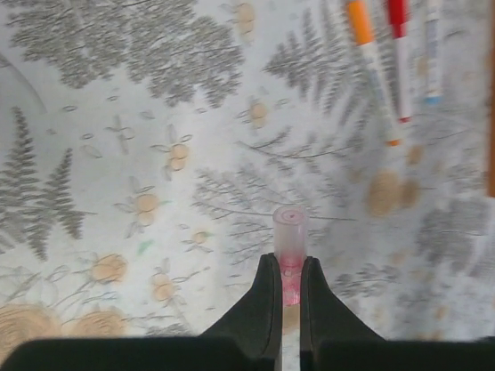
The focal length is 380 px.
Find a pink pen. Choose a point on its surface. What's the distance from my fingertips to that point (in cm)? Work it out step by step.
Where the fingertips would meet: pixel (295, 265), depth ≈ 14.9 cm
Pink pen: pixel (289, 217), depth ≈ 12.8 cm
Forward = object depth − fingertip depth = 12.8 − 14.9 = -2.1 cm
Right of the fingertips ≈ -0.2 cm
Down from the fingertips ≈ -1.8 cm
Straight-line distance = √(forward² + right² + down²) = √((-2.1)² + (-0.2)² + (-1.8)²) = 2.8 cm
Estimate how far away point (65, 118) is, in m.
0.193
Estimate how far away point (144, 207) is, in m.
0.228
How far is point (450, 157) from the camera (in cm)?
41.2
